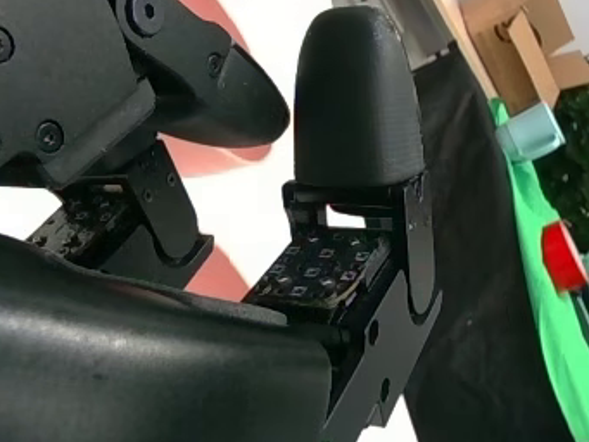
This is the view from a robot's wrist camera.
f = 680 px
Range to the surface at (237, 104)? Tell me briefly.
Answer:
Looks like 4.5 inches.
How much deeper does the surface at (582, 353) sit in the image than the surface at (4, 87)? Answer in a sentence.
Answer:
The surface at (582, 353) is 32.4 inches farther back.
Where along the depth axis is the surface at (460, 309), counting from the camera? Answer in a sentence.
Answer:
It's 37.4 inches away.
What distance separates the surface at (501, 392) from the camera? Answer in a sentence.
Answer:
That's 34.5 inches.
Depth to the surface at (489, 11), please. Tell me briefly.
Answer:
84.7 inches from the camera.
